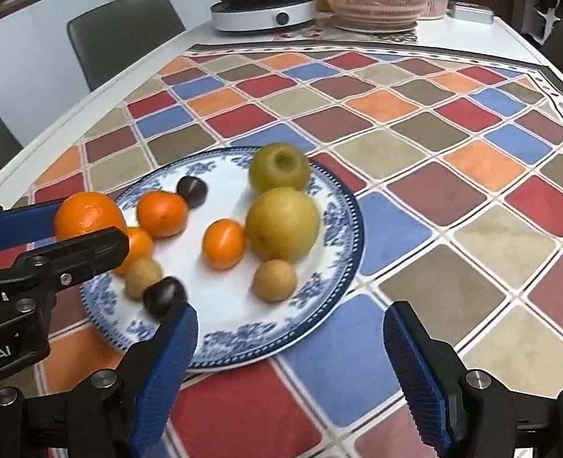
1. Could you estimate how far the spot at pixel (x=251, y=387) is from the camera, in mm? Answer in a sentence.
The spot at pixel (x=251, y=387) has a depth from the camera of 189 mm.
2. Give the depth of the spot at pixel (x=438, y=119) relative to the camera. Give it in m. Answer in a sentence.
The camera is separated from the spot at pixel (x=438, y=119) by 0.372 m.
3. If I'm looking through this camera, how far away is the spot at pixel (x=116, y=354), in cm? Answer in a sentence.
The spot at pixel (x=116, y=354) lies at roughly 20.7 cm from the camera.
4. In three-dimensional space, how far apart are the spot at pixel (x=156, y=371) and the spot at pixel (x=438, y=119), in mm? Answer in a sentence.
In the real scene, the spot at pixel (x=156, y=371) and the spot at pixel (x=438, y=119) are separated by 391 mm, point to point.
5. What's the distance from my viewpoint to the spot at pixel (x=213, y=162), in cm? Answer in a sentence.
Seen from the camera, the spot at pixel (x=213, y=162) lies at a depth of 33.1 cm.
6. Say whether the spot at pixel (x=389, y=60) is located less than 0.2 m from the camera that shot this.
no
